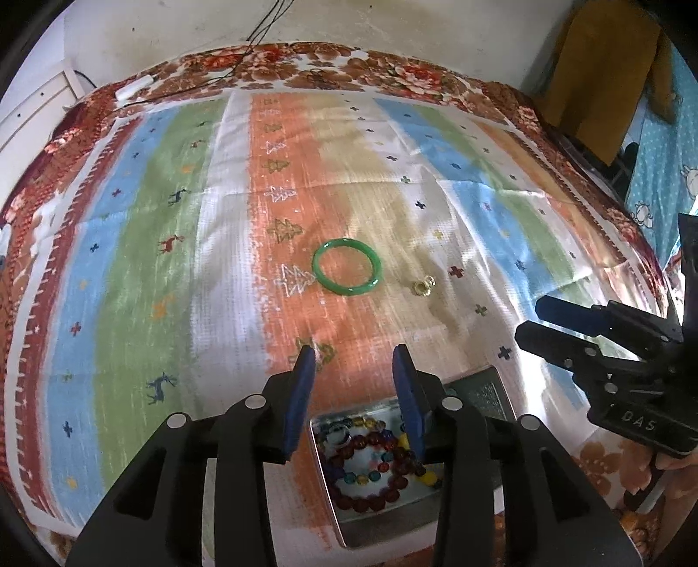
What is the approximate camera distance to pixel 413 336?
0.839 ft

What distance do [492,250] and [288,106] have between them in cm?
50.3

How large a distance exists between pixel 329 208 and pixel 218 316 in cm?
19.1

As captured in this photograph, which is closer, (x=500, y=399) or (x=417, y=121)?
(x=500, y=399)

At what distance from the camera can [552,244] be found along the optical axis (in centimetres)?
40.6

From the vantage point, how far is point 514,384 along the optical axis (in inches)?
8.99

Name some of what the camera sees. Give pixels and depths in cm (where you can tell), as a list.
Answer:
- small gold ring (424, 286)
- metal tin (344, 519): 15.0 cm
- striped cloth (130, 271): 22.5 cm
- floral bedspread (305, 70): 61.6 cm
- white power strip (135, 89)
- green bangle (347, 267)

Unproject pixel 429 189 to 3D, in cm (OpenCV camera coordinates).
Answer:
(11.8, -15.4, 38.9)

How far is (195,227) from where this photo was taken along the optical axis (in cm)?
27.2

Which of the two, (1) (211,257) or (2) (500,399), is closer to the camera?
(2) (500,399)

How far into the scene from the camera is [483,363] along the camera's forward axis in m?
0.246

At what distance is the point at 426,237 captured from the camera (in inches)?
13.11

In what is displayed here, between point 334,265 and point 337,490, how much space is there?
0.714 feet

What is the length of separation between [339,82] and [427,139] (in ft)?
1.213

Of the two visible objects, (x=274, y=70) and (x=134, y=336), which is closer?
(x=134, y=336)

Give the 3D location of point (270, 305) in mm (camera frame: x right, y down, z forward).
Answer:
(-79, 16, 245)

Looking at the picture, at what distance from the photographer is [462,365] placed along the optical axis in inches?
9.67

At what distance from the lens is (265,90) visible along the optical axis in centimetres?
52.4
